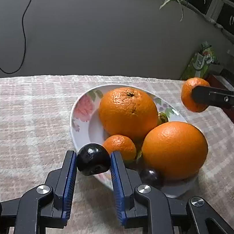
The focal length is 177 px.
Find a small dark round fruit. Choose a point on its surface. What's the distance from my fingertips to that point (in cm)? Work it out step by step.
Where the fingertips would meet: pixel (93, 156), depth ≈ 13.1 cm
Small dark round fruit: pixel (93, 162), depth ≈ 11.5 cm
Forward = object depth - fingertip depth = 11.5 - 13.1 = -1.6 cm
Right of the fingertips ≈ 0.0 cm
Down from the fingertips ≈ 0.0 cm
Straight-line distance = √(forward² + right² + down²) = √((-1.6)² + 0.0² + 0.0²) = 1.6 cm
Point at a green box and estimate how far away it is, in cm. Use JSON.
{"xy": [200, 61], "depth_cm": 76.7}
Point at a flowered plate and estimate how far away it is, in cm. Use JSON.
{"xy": [78, 117], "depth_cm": 20.4}
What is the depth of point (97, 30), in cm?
55.6
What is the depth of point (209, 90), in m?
0.150
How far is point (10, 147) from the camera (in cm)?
18.5
